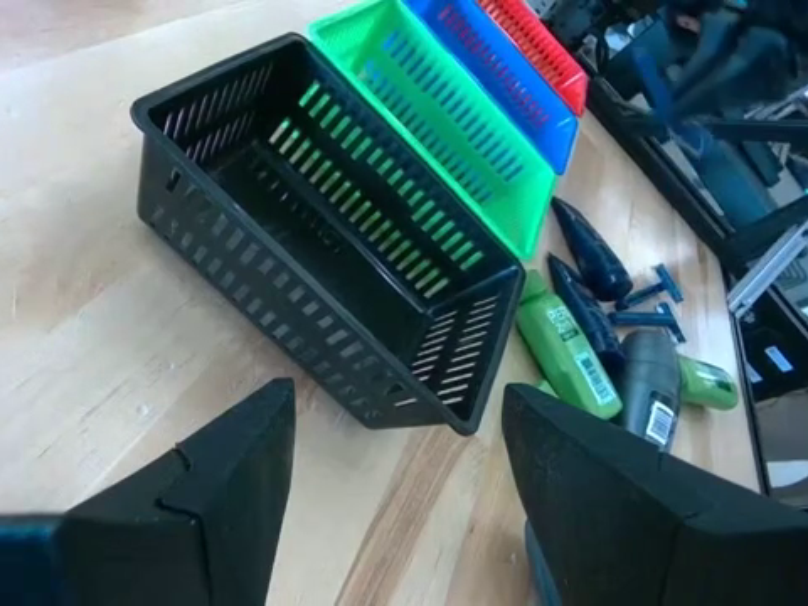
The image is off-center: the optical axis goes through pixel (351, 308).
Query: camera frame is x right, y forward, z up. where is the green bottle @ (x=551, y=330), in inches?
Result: (4.6, 12.4, -0.5)
